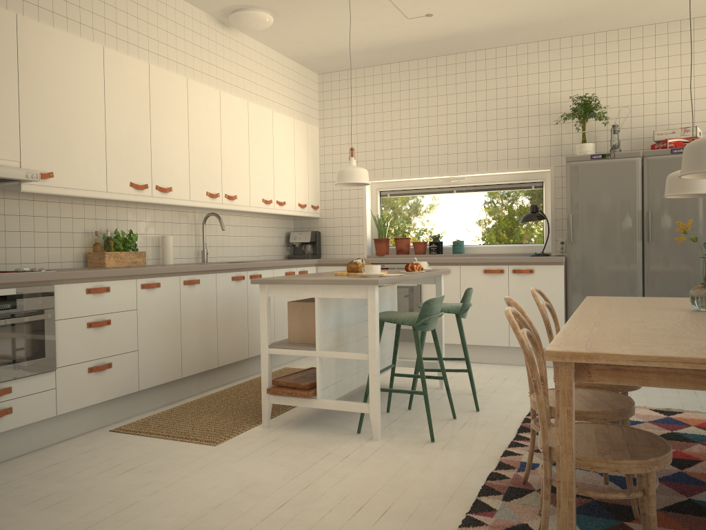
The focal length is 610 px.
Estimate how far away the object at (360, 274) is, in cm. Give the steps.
Edge pixels: (334, 273), (386, 274)
Physical size ~ 32.3 cm
Size in pixels = sqrt((386 - 334)**2 + (274 - 273)**2) = 52 px
Distance from the camera = focal length * physical size / size in pixels = 610 * 32.3 / 52 = 378.9 cm
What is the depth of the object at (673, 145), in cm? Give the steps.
Edge pixels: (651, 145), (689, 142)
Physical size ~ 30.3 cm
Size in pixels = sqrt((689 - 651)**2 + (145 - 142)**2) = 38 px
Distance from the camera = focal length * physical size / size in pixels = 610 * 30.3 / 38 = 486.4 cm
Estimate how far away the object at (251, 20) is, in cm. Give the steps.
Edge pixels: (228, 20), (273, 20)
Physical size ~ 35.7 cm
Size in pixels = 273 - 228 = 45 px
Distance from the camera = focal length * physical size / size in pixels = 610 * 35.7 / 45 = 483.9 cm
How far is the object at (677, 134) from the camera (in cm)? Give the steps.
Edge pixels: (653, 135), (701, 131)
Physical size ~ 38.8 cm
Size in pixels = sqrt((701 - 653)**2 + (135 - 131)**2) = 48 px
Distance from the camera = focal length * physical size / size in pixels = 610 * 38.8 / 48 = 493.1 cm
